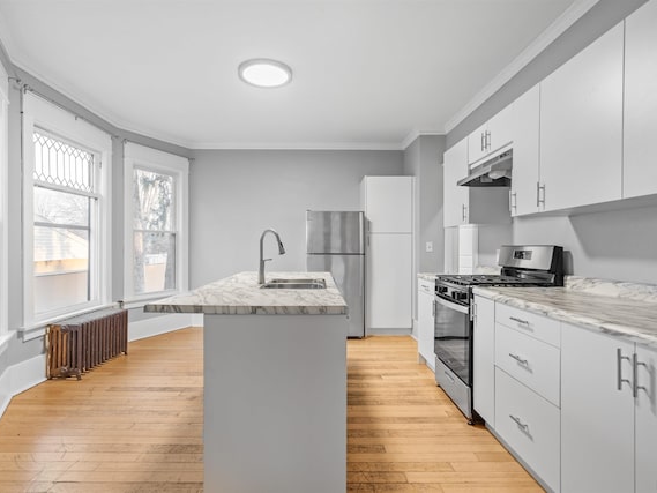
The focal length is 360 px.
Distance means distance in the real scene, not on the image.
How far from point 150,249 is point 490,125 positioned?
4238 mm

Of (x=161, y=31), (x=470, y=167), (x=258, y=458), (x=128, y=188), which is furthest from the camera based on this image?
(x=128, y=188)

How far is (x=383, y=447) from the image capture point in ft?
6.90

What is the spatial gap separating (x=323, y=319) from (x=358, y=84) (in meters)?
2.52

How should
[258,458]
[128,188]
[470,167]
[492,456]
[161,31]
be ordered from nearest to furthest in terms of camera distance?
1. [258,458]
2. [492,456]
3. [161,31]
4. [470,167]
5. [128,188]

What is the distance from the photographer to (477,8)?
2239 millimetres

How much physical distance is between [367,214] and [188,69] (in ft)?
8.73

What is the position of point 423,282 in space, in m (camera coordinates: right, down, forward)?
(0.90, 0.34, 3.46)

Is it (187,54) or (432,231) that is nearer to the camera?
(187,54)

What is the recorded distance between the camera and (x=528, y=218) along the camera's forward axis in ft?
9.41

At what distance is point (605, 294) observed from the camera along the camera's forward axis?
81.2 inches

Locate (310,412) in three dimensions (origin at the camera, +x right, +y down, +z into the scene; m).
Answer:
(-0.08, 0.67, 1.48)

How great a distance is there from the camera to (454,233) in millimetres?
4369

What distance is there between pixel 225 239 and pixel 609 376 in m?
4.69

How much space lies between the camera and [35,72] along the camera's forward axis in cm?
303

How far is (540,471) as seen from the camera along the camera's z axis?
1690mm

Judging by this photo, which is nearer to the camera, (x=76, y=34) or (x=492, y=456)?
(x=492, y=456)

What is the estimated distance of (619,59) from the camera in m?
1.63

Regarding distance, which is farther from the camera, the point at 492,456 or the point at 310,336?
the point at 492,456

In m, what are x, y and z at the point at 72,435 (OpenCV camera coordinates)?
(-1.57, 1.16, 2.22)

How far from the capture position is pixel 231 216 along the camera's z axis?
17.2 ft

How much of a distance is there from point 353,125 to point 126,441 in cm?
376

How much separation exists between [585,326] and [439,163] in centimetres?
343
